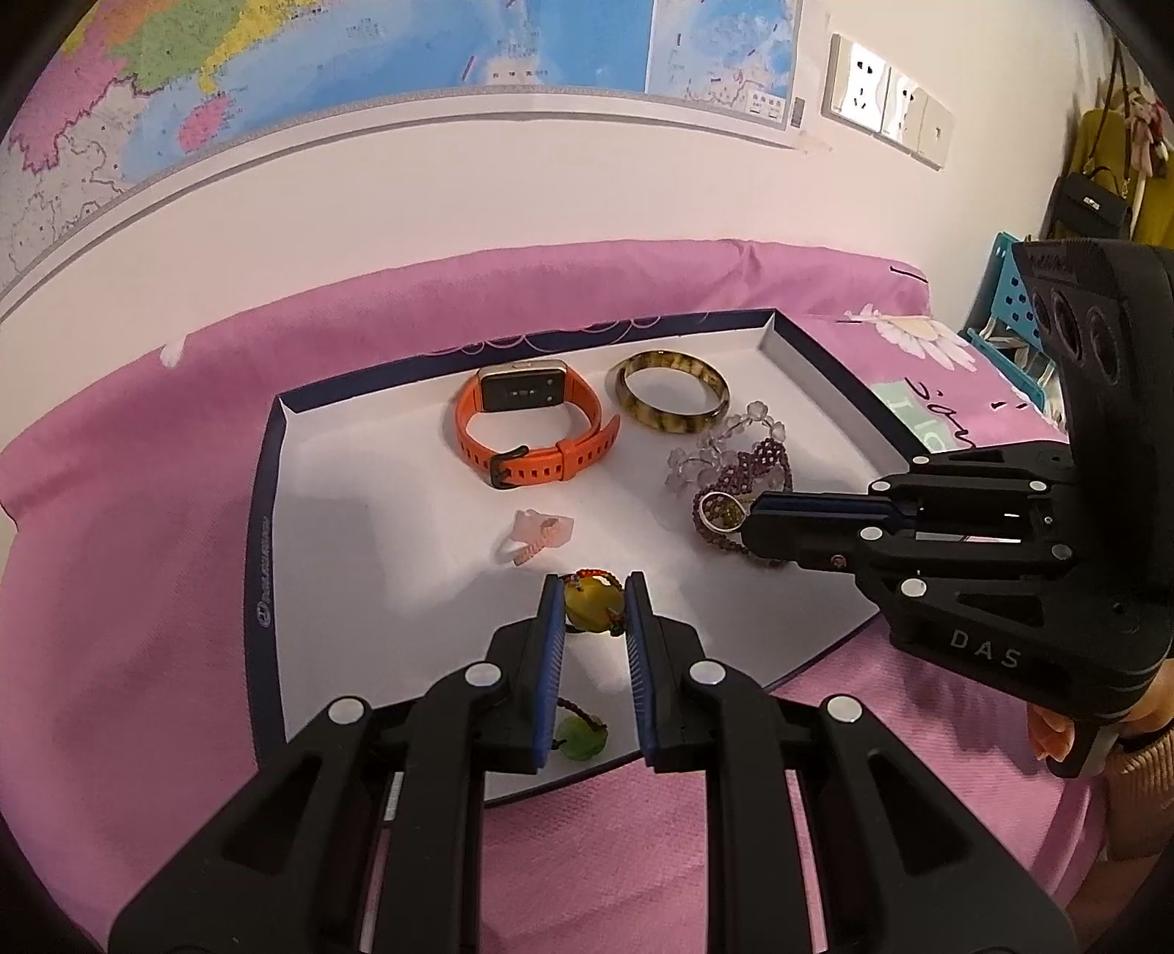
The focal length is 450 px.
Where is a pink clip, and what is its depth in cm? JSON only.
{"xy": [540, 531], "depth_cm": 16.9}
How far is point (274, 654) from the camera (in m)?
0.11
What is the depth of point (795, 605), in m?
0.16
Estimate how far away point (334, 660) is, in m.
0.13
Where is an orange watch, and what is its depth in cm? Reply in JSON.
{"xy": [519, 385], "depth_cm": 20.9}
